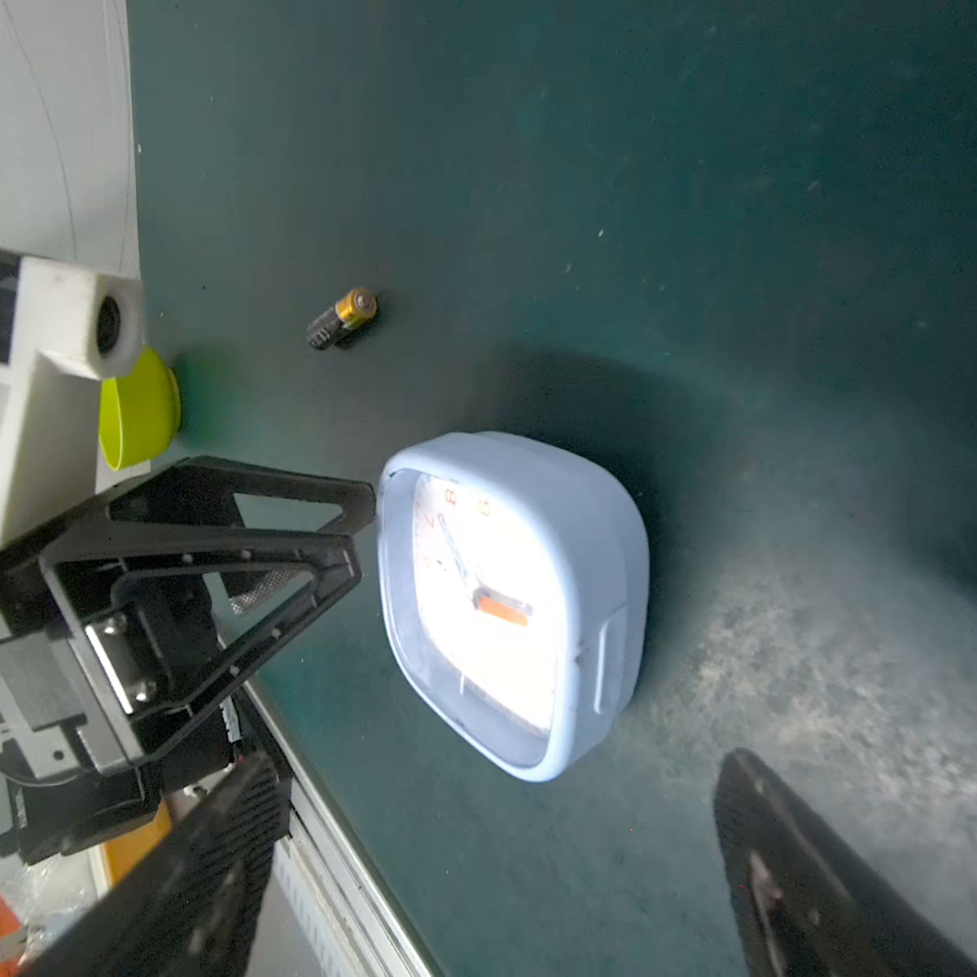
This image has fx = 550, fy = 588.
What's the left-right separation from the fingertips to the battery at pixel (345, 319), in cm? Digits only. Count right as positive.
-6.6
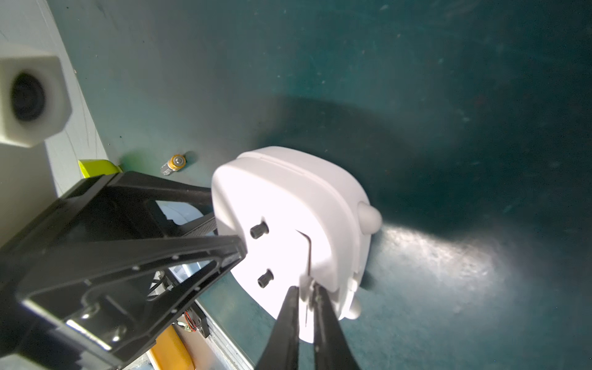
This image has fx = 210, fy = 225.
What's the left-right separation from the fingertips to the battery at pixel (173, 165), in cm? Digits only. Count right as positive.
-14.4
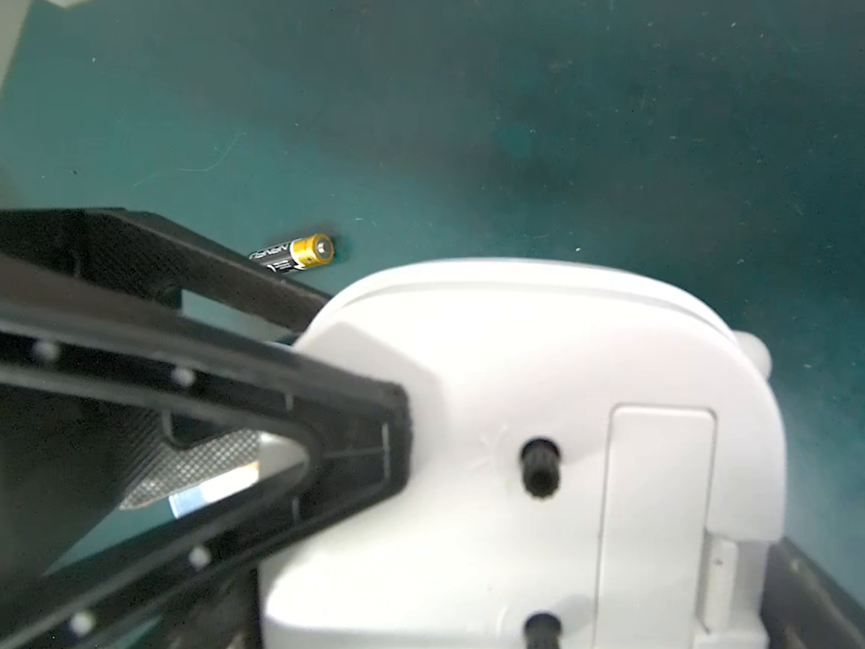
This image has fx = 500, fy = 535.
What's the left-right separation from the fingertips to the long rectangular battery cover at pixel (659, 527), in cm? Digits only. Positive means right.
+2.5
